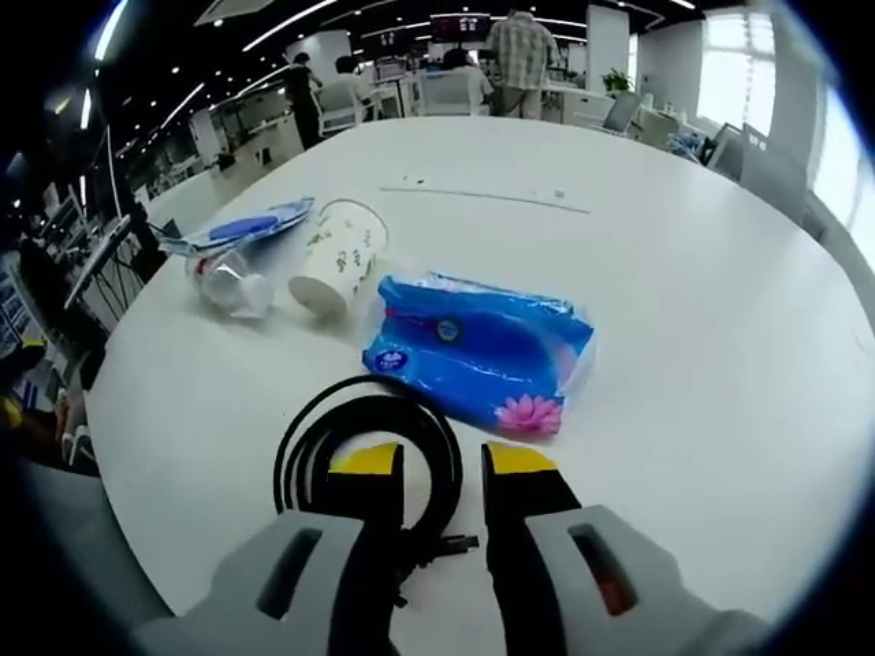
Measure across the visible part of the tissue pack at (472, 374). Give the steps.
Physical size ≈ 8.3 cm
Endpoints: (462, 422), (492, 288)
Size in the image = sqrt((492 - 462)^2 + (422 - 288)^2) = 137 px
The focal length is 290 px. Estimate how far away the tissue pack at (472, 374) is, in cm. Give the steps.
Distance from the camera = focal length * physical size / size in the image = 290 * 8.3 / 137 = 17.6 cm
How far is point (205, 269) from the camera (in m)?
0.225
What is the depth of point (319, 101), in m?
2.015
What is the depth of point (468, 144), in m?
0.523
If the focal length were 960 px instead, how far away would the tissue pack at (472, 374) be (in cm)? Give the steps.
Distance from the camera = focal length * physical size / size in the image = 960 * 8.3 / 137 = 58.2 cm
